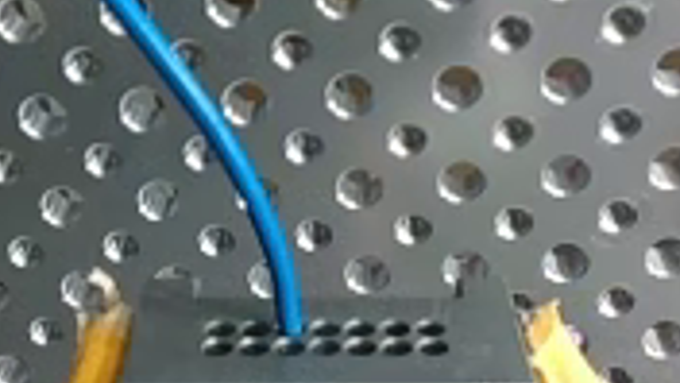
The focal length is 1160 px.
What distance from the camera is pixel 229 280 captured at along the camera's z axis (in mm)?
241

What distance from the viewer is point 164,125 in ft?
0.736

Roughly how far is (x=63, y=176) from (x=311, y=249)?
0.170ft

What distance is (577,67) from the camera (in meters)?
0.220

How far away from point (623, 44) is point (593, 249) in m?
0.044

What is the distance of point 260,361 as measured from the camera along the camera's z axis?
0.412 ft

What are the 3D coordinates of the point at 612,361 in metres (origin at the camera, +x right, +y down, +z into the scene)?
(0.058, 0.036, 0.248)

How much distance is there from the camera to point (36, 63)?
0.219m

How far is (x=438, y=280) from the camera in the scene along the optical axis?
240 millimetres

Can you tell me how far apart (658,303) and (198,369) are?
0.462 feet

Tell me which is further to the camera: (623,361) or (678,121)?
(623,361)

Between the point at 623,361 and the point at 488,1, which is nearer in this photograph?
the point at 488,1

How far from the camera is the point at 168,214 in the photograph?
235mm

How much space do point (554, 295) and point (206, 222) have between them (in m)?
0.073

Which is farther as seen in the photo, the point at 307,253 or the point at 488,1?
the point at 307,253

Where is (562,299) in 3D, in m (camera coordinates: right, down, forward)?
(0.046, 0.022, 0.241)

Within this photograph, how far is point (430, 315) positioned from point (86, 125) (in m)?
0.113

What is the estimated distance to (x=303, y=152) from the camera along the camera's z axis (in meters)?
0.230

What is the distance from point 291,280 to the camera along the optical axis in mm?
130

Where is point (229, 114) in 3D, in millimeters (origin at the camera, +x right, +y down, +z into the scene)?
(-21, -15, 224)
